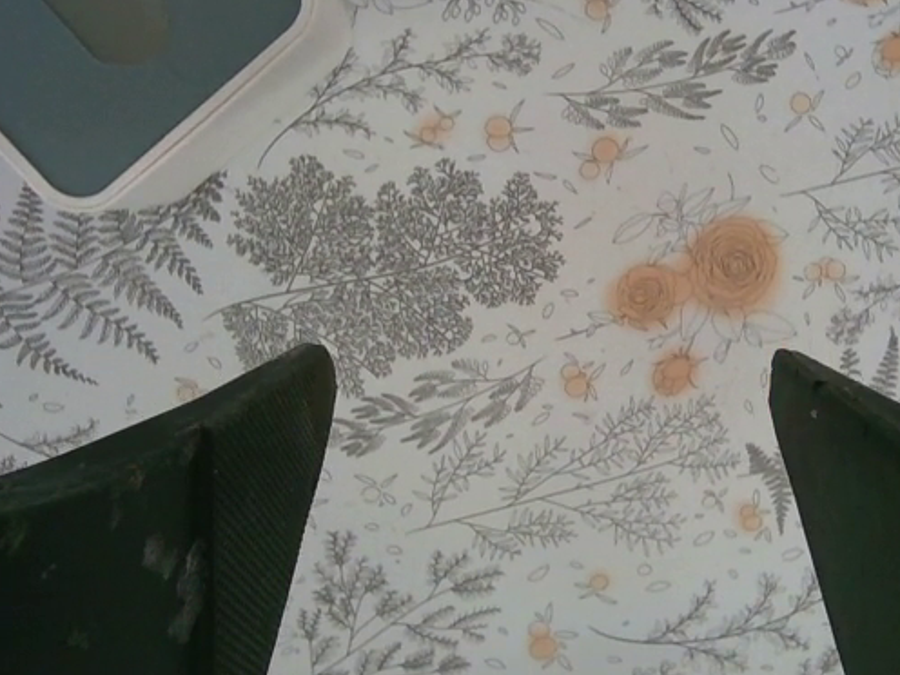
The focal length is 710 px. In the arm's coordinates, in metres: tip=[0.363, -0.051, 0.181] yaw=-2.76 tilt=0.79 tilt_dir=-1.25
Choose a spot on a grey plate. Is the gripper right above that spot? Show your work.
Grey plate: pixel (151, 55)
Going straight down, the gripper lands at: (529, 284)
Error right in the picture ≈ -0.132 m
Error up in the picture ≈ 0.086 m
Picture right, in the arm's axes = (cos(yaw), sin(yaw)) = (cos(-2.76), sin(-2.76)) = (-0.928, -0.372)
Picture up, in the arm's axes = (-sin(yaw), cos(yaw)) = (0.372, -0.928)
Move = error right × picture right + error up × picture up = -0.132 × (-0.928, -0.372) + 0.086 × (0.372, -0.928) = (0.154, -0.031) m
New position = tip + move = (0.363, -0.051) + (0.154, -0.031) = (0.517, -0.082) m
Length of the move = √(0.154² + (-0.031)²) = 0.157 m
Lined up (within 0.02 m)? 0.157 ≥ 0.02, so no
